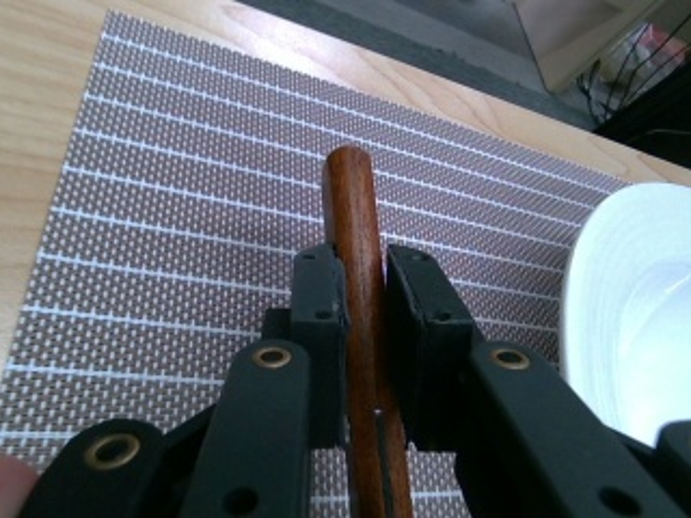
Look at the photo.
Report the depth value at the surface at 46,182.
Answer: 0.111 metres
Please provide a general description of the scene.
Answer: A black two-jawed gripper holds a brown, rounded wooden rod or handle above a woven mat with pale stripes. The mat lies on a light wooden surface, and a white dish is partly visible at the right. Some dark cables can be seen in the background beyond the edge of the surface.
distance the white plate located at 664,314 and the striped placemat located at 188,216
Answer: 0.172 metres
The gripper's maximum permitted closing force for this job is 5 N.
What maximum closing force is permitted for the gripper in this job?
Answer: The maximum permitted closing force is 5 N.
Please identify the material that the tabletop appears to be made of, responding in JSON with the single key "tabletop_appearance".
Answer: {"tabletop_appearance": "light wood"}
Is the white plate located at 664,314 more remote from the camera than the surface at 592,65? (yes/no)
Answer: no
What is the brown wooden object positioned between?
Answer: The brown wooden object is positioned between the two black jaws of the gripper.
